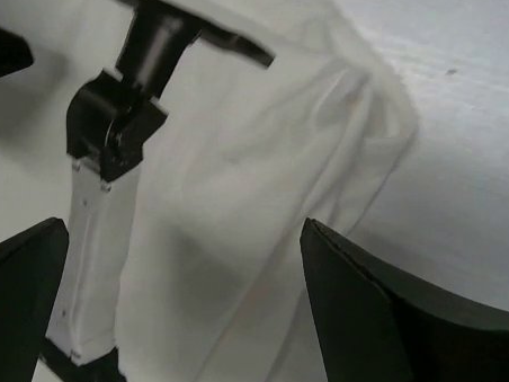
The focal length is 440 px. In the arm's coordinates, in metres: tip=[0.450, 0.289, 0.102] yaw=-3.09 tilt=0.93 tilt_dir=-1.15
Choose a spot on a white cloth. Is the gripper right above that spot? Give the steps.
White cloth: at (260, 150)
Going straight down, the gripper lands at: (251, 210)
Gap right in the picture: about 0.005 m
Gap up in the picture: about 0.029 m
Picture right, in the arm's axes = (cos(yaw), sin(yaw)) = (cos(-3.09), sin(-3.09)) = (-0.999, -0.052)
Picture up, in the arm's axes = (-sin(yaw), cos(yaw)) = (0.052, -0.999)
Move = gap right * picture right + gap up * picture up = 0.005 * (-0.999, -0.052) + 0.029 * (0.052, -0.999) = (-0.003, -0.029) m
New position = tip + move = (0.450, 0.289) + (-0.003, -0.029) = (0.447, 0.260) m
Distance to move = sqrt((-0.003)^2 + (-0.029)^2) = 0.029 m
Lined up (within 0.02 m)? 0.029 >= 0.02, so no
